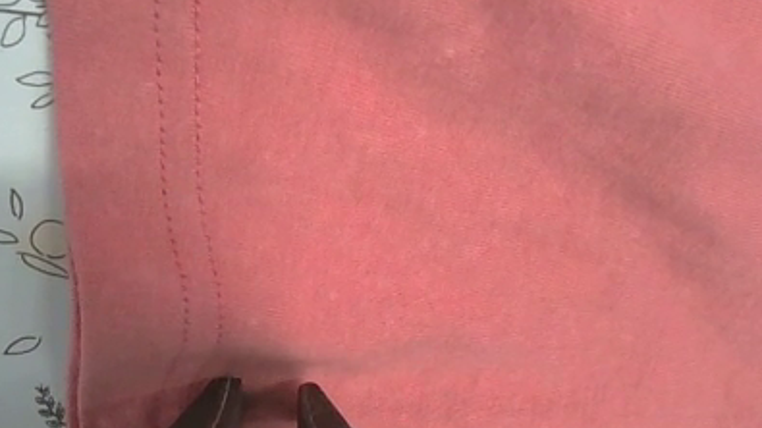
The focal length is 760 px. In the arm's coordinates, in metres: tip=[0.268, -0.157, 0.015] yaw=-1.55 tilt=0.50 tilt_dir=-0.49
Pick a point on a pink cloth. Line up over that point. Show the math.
Pink cloth: pixel (492, 135)
Where the gripper would land: (259, 389)
Error right in the image: about 0.044 m
Error up in the image: about 0.049 m
Image right, in the arm's axes = (cos(yaw), sin(yaw)) = (cos(-1.55), sin(-1.55)) = (0.021, -1.000)
Image up, in the arm's axes = (-sin(yaw), cos(yaw)) = (1.000, 0.021)
Move = error right * image right + error up * image up = 0.044 * (0.021, -1.000) + 0.049 * (1.000, 0.021) = (0.050, -0.043) m
New position = tip + move = (0.268, -0.157) + (0.050, -0.043) = (0.318, -0.200) m
Distance to move = sqrt(0.050^2 + (-0.043)^2) = 0.066 m
Lined up to begin with (within 0.02 m)? 0.066 >= 0.02, so no
